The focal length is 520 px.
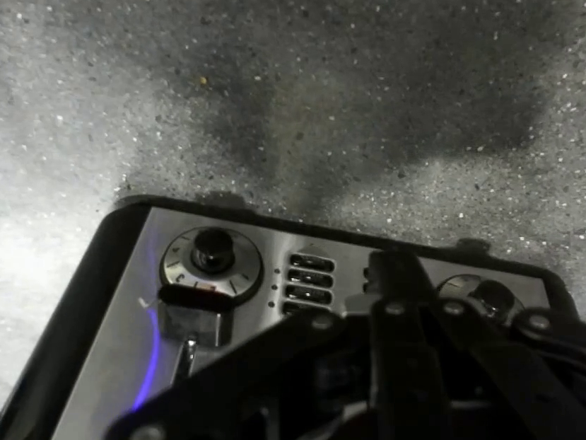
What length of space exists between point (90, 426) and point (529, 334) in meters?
0.17

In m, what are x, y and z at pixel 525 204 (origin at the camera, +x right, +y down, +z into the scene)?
(0.126, -0.008, 0.280)

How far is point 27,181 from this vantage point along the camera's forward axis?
11.95 inches

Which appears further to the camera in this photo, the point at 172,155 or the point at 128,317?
the point at 172,155

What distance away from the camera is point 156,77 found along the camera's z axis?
24.4 cm

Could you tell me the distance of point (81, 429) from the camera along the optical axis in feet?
0.66

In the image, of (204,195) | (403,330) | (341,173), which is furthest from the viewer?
(204,195)

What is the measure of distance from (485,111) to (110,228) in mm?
201

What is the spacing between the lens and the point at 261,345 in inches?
4.34

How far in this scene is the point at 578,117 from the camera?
239 mm

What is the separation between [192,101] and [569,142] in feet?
0.60

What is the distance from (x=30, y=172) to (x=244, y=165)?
12.6 centimetres

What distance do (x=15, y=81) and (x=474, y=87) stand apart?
21.8 cm

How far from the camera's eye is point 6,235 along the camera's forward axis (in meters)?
0.34

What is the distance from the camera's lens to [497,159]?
26.0 cm

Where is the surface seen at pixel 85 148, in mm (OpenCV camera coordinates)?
(-111, -39, 281)

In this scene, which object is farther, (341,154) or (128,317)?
(341,154)

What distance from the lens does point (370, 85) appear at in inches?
9.34

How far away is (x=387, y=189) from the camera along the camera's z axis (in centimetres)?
28.1

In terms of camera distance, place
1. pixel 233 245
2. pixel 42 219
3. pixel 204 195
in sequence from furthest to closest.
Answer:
pixel 42 219, pixel 204 195, pixel 233 245

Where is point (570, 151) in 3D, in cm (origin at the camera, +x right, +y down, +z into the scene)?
(13.5, -3.4, 25.3)

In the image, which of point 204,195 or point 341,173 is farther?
point 204,195
